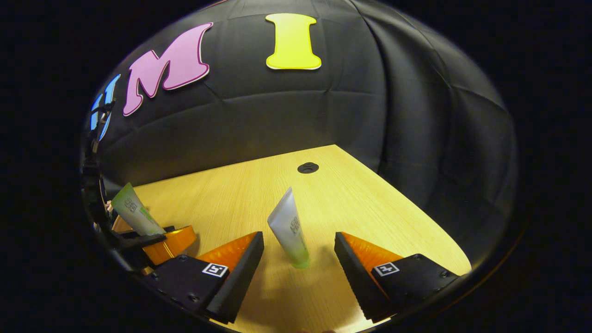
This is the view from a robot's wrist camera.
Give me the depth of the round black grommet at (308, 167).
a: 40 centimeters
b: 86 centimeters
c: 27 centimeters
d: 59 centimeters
a
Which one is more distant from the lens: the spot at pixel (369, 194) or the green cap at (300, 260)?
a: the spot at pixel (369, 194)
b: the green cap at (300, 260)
a
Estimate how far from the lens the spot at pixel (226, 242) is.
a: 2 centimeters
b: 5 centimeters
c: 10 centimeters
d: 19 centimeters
d
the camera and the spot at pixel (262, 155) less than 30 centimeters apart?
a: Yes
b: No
b
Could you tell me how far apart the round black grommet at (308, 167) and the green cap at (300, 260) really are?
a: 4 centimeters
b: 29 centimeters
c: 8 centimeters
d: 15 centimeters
b
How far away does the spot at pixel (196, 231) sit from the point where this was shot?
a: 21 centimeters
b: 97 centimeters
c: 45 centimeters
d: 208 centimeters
a
